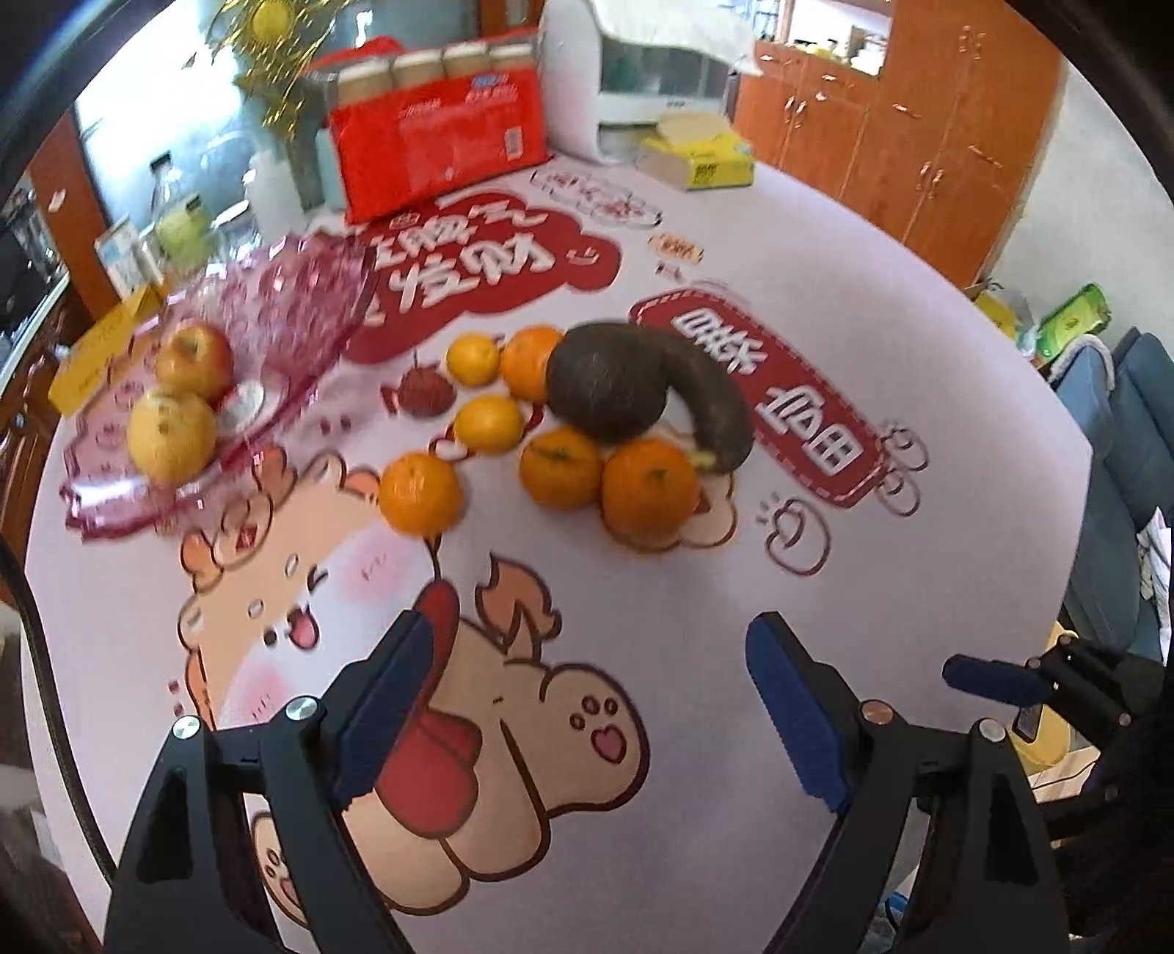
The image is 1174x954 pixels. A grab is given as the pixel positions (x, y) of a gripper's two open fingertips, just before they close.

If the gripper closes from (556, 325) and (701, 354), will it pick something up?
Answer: No

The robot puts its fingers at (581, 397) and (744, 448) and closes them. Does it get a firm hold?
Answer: No

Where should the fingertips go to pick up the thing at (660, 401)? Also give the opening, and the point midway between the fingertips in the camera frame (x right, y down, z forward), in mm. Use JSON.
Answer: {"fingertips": [[525, 380], [688, 421]], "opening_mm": 85, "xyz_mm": [10, -48, 219]}

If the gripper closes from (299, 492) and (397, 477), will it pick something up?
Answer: No

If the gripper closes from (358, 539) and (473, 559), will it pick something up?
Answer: No

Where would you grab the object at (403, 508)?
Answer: [[373, 538], [481, 479]]

